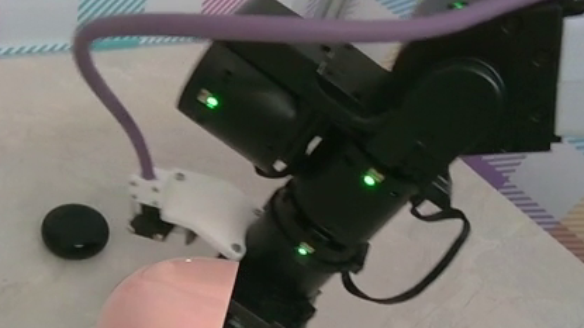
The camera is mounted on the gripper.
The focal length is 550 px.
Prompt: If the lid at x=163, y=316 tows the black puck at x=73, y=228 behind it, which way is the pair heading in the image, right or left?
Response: right

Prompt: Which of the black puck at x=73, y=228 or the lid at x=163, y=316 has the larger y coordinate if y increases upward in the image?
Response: the black puck

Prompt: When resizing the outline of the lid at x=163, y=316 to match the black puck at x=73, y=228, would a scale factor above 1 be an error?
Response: no

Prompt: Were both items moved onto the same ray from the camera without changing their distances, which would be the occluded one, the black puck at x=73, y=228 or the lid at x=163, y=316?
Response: the black puck

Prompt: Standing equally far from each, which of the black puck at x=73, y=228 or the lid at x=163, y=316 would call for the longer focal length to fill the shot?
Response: the lid

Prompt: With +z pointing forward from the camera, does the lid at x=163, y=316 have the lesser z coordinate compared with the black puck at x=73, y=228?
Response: yes

